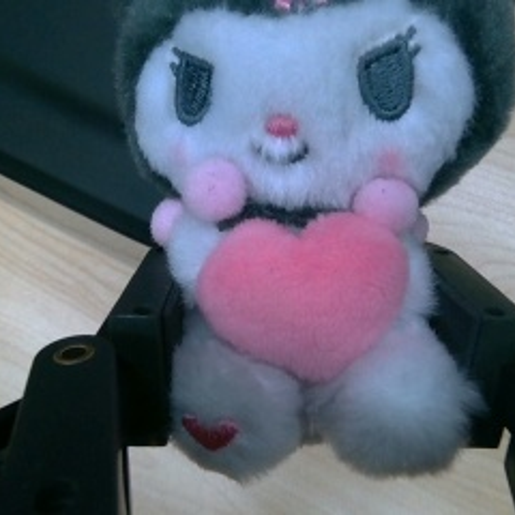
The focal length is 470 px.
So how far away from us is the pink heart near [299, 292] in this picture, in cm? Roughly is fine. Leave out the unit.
7
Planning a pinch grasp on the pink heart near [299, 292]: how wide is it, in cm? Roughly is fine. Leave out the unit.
3
